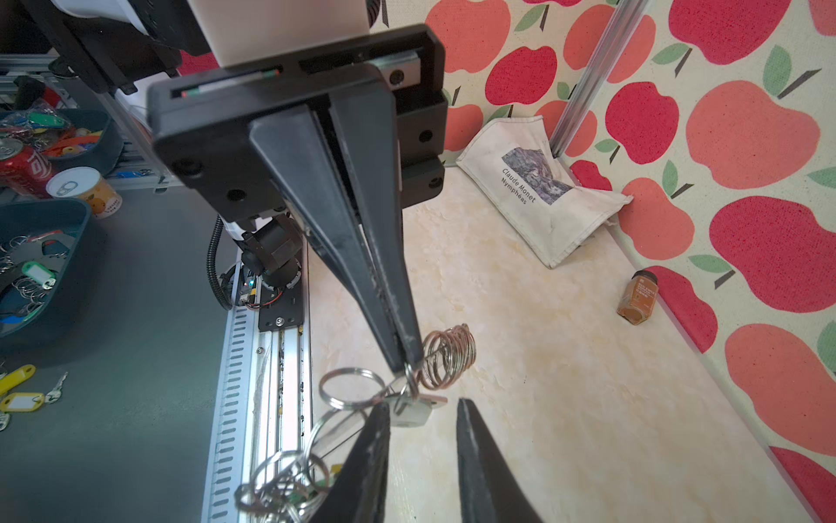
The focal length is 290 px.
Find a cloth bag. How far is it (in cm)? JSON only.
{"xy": [553, 211], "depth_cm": 63.3}
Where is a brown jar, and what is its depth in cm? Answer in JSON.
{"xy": [637, 303], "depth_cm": 56.5}
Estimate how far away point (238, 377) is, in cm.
45.2
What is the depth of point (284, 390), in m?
0.452
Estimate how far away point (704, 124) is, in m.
0.546
